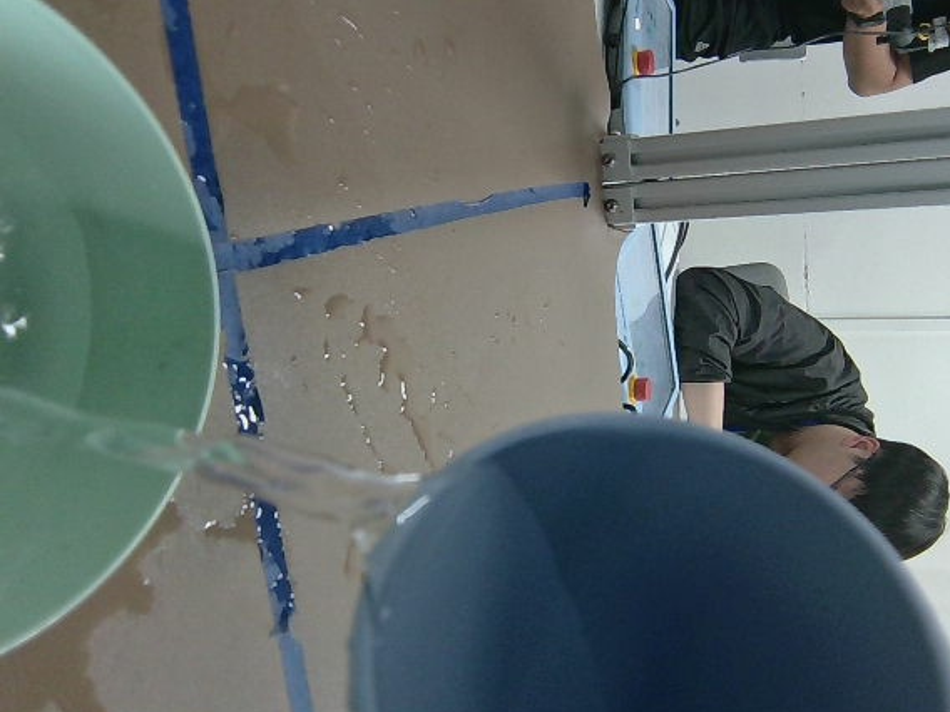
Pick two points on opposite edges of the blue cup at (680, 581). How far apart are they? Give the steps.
Real span ~ 11.3 cm
Endpoints: (367, 581), (912, 581)
Span in pixels = 912 - 367 = 545 px
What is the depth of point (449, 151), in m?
0.37
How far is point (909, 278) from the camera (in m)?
2.32
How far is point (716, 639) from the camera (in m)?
0.17
